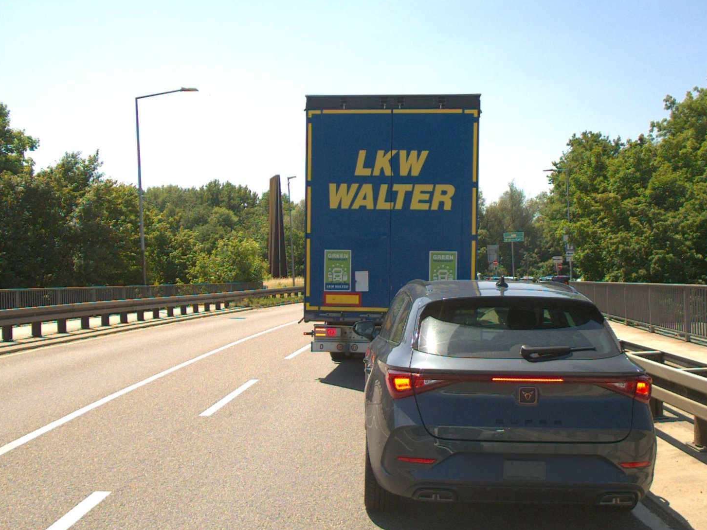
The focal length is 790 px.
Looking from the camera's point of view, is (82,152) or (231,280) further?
(231,280)

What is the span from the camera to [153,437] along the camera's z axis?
7.27m

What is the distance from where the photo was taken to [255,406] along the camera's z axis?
29.7 ft

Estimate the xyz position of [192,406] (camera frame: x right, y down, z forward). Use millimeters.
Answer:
(-1856, 1554, 9060)

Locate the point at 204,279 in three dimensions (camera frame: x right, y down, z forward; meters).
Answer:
(-8.25, 0.78, 43.34)

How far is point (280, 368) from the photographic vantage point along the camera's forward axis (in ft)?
41.8

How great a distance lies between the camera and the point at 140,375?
11.8 meters

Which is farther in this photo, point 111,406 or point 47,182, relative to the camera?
point 47,182

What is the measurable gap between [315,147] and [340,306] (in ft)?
7.45

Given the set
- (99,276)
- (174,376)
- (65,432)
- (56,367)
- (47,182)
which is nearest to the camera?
(65,432)

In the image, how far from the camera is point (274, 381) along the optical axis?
36.5ft

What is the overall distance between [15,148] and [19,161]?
2.63ft

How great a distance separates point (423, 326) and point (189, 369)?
28.7 ft

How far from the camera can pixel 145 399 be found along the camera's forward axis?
9494 mm

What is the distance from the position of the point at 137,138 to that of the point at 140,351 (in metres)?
18.7

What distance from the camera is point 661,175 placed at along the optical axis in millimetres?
50134

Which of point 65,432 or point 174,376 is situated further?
point 174,376

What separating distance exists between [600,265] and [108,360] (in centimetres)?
4148

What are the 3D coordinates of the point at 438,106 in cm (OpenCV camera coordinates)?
(124, -221, 1150)

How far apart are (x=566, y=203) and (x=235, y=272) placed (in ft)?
94.9

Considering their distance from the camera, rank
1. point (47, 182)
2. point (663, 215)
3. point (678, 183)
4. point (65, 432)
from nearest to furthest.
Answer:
point (65, 432) < point (47, 182) < point (663, 215) < point (678, 183)

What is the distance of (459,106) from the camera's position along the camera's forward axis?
11.4m

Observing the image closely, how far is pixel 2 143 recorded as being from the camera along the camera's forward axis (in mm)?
32634
